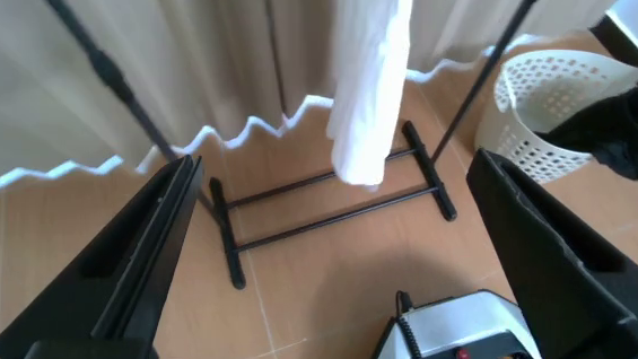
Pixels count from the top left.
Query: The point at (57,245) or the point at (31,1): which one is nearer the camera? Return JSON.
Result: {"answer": "point at (31,1)"}
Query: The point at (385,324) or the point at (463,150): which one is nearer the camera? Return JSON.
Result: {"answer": "point at (385,324)"}
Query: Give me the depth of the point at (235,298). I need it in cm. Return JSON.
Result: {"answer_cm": 116.6}
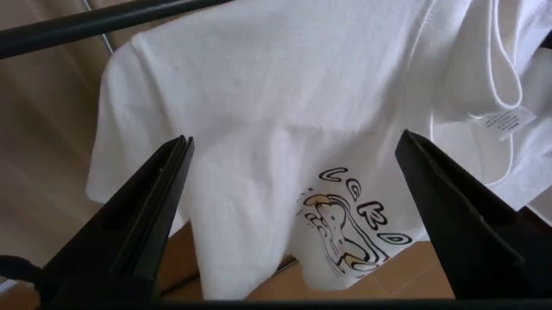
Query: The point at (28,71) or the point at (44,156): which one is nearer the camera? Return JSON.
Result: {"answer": "point at (28,71)"}
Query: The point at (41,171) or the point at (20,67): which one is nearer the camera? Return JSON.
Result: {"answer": "point at (20,67)"}
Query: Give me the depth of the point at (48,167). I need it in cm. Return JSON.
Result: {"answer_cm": 77.6}
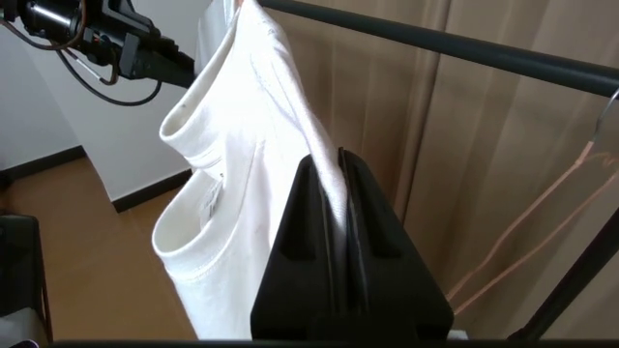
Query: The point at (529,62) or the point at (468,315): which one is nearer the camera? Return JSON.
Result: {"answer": "point at (529,62)"}
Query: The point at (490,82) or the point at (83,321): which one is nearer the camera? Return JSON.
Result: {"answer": "point at (490,82)"}
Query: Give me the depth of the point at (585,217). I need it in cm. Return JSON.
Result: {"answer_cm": 65.6}
